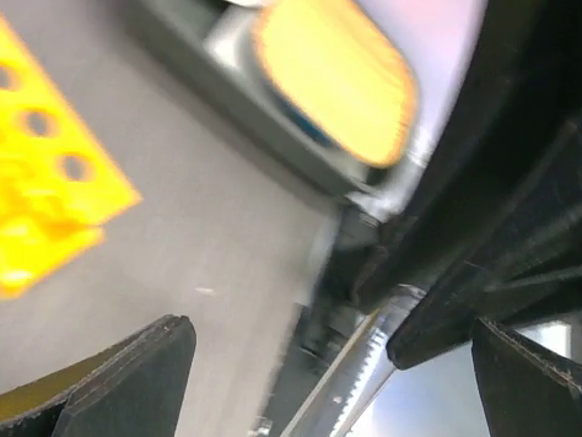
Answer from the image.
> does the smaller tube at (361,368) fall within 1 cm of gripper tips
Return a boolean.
False
